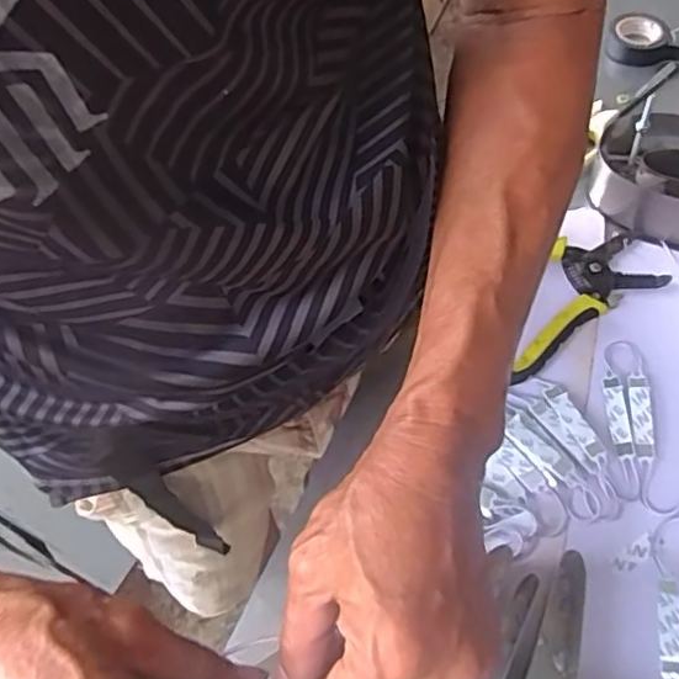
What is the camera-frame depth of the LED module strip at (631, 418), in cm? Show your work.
Opposite edges: (621, 341), (639, 494)
Actual span across the view: about 10.3 cm
Span in pixels = sqrt((639 - 621)^2 + (494 - 341)^2) = 154 px
Focal length: about 710 px
Depth = focal length * actual span / span in pixels = 710 * 10.3 / 154 = 47.5 cm
